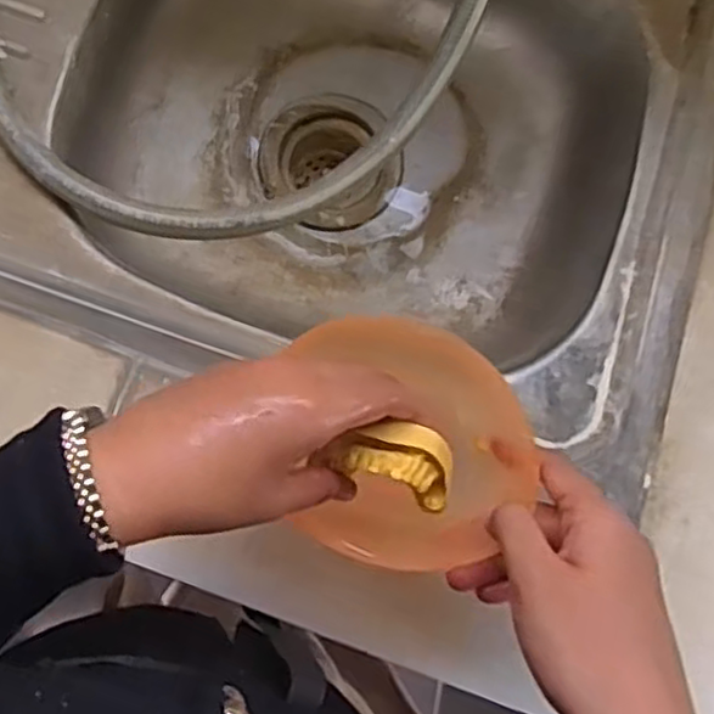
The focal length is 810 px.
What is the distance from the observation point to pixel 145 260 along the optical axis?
54.7 centimetres

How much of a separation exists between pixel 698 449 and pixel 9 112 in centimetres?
43.2

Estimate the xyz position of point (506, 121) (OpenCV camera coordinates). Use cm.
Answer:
(11.0, -18.4, 63.2)

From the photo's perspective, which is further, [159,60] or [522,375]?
[159,60]

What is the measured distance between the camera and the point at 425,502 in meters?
0.388

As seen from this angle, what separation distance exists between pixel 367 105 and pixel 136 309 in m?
0.271

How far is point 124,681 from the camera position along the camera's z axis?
0.252m

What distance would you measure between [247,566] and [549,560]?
7.22 inches

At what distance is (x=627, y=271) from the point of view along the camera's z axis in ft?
1.659

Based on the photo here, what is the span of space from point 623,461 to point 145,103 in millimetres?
404

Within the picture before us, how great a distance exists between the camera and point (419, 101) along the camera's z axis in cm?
47.4

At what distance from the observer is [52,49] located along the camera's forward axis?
46.6 cm

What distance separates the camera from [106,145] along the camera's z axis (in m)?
0.539

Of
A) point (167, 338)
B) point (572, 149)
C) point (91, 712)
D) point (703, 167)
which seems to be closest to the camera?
point (91, 712)

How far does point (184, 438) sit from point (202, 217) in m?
0.190

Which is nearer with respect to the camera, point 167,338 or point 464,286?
point 167,338

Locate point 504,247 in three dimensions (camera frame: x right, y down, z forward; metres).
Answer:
(0.101, -0.083, 0.605)

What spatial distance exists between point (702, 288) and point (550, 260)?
0.098 metres

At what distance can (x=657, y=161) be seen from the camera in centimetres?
51.7

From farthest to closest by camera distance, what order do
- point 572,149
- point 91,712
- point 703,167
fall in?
point 572,149 → point 703,167 → point 91,712

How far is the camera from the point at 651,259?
0.504 m

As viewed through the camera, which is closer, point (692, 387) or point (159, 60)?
point (692, 387)

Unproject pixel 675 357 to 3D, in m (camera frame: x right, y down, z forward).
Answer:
(0.174, -0.004, 0.496)
